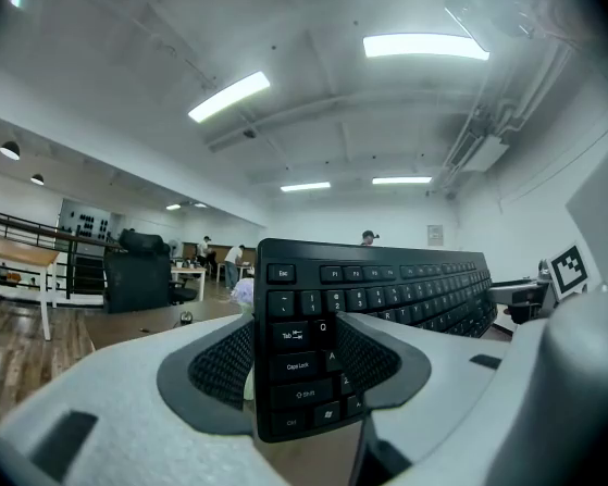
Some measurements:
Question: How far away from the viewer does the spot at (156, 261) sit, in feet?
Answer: 3.2

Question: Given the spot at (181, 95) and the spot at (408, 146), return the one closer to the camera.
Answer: spot at (181, 95)

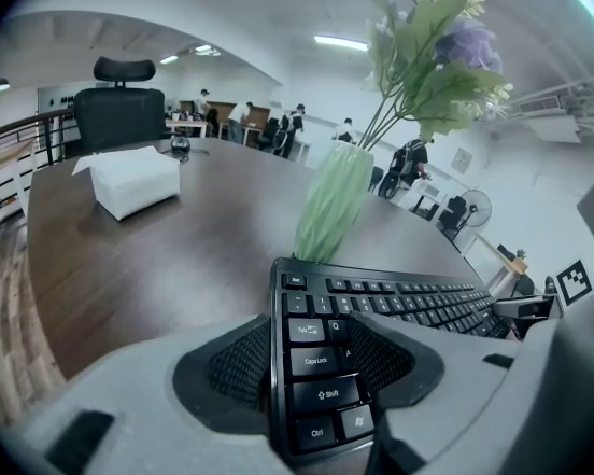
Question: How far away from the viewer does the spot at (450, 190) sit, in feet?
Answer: 10.0

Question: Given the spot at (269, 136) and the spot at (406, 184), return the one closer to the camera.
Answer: spot at (406, 184)

